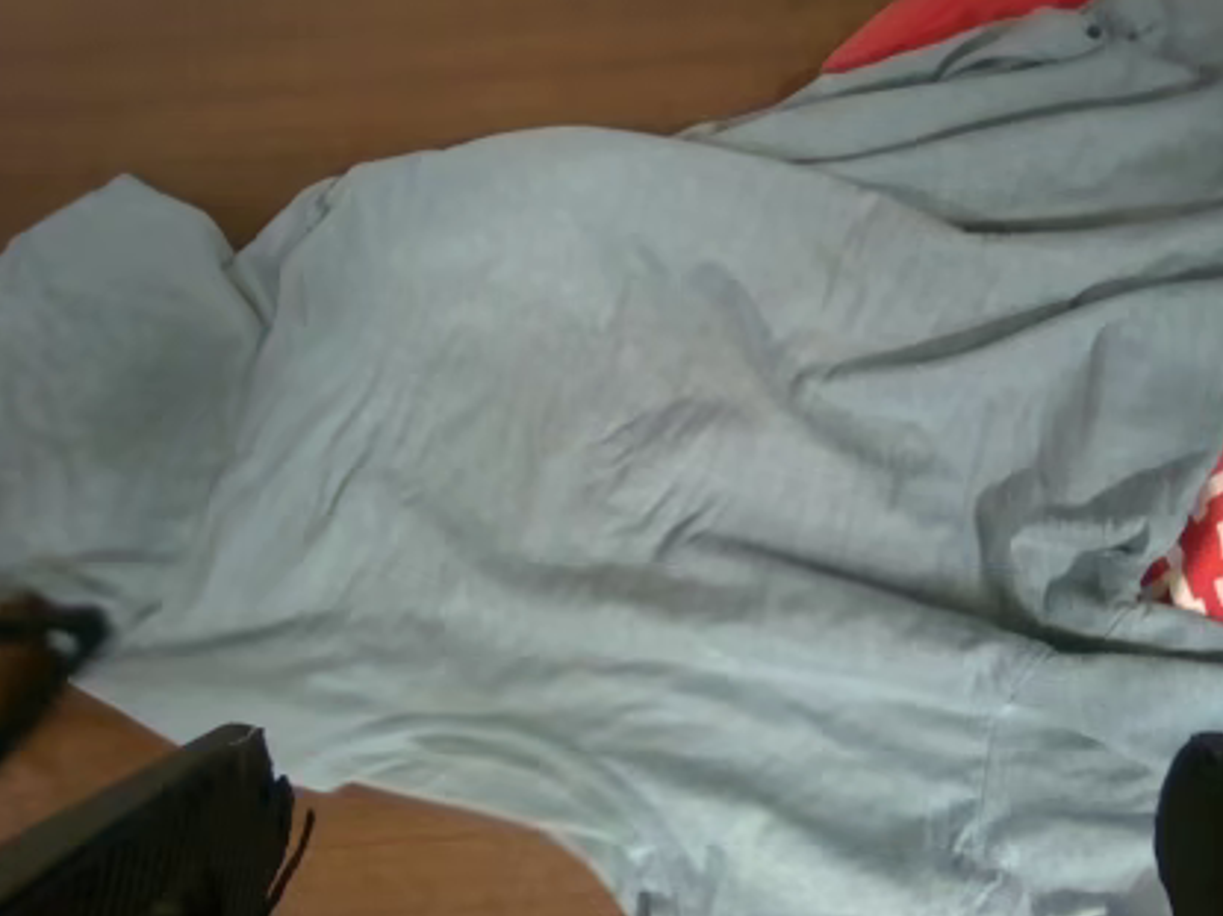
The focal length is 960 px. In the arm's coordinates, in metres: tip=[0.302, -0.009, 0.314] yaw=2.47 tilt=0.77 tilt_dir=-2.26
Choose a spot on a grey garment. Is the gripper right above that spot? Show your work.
Grey garment: at (626, 490)
Where the gripper would land: (709, 776)
Offset right in the image ≈ -0.039 m
Offset up in the image ≈ 0.123 m
Image right, in the arm's axes = (cos(yaw), sin(yaw)) = (cos(2.47), sin(2.47)) = (-0.783, 0.622)
Image up, in the arm's axes = (-sin(yaw), cos(yaw)) = (-0.622, -0.783)
Move = offset right × image right + offset up × image up = -0.039 × (-0.783, 0.622) + 0.123 × (-0.622, -0.783) = (-0.046, -0.121) m
Goal = tip + move = (0.302, -0.009) + (-0.046, -0.121) = (0.256, -0.130) m
Distance to move = √((-0.046)² + (-0.121)²) = 0.129 m
Lined up (within 0.02 m)? 0.129 ≥ 0.02, so no
